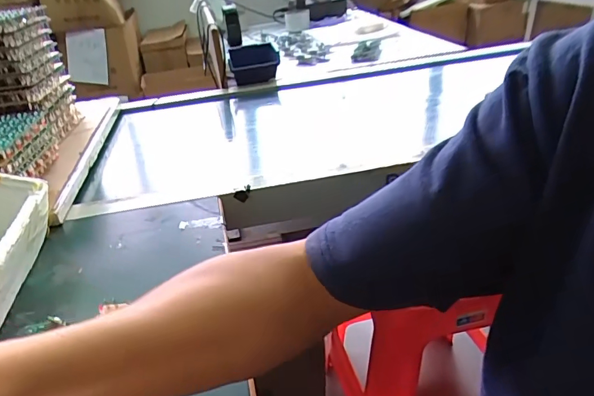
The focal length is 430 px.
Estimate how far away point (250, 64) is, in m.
1.046
